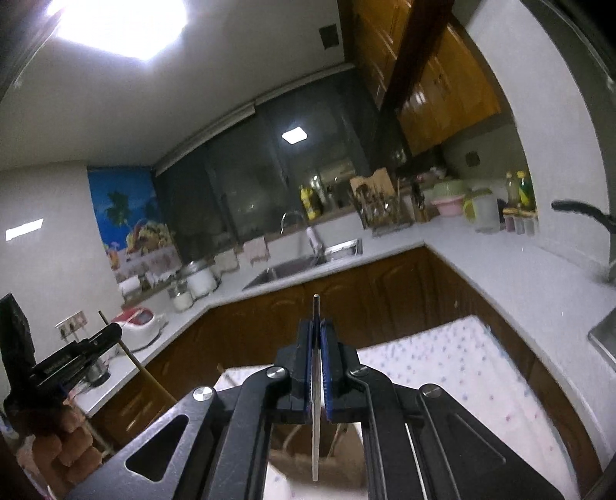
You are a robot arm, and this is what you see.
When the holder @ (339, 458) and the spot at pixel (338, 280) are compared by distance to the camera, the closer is the holder @ (339, 458).
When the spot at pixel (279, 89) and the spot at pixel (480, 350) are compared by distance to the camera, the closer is the spot at pixel (480, 350).
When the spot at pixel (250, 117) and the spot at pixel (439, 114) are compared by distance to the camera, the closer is the spot at pixel (439, 114).
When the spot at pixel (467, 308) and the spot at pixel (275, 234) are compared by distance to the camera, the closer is the spot at pixel (467, 308).
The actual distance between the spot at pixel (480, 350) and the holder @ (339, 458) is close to 0.380 m.
